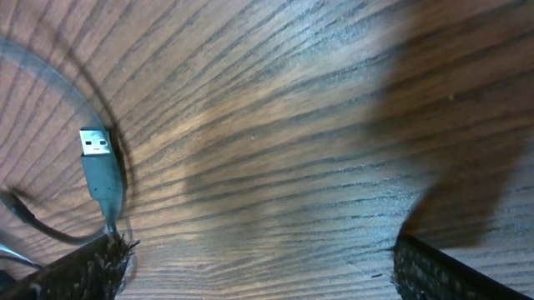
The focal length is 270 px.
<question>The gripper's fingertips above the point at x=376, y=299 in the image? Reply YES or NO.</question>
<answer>YES.</answer>
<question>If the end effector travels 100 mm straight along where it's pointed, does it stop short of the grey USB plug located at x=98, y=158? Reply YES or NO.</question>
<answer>NO.</answer>
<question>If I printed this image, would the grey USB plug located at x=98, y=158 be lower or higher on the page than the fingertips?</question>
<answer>Higher.</answer>
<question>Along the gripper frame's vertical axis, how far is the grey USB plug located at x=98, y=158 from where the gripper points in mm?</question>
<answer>12 up</answer>
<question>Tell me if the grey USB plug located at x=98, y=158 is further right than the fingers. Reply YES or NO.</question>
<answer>NO.</answer>
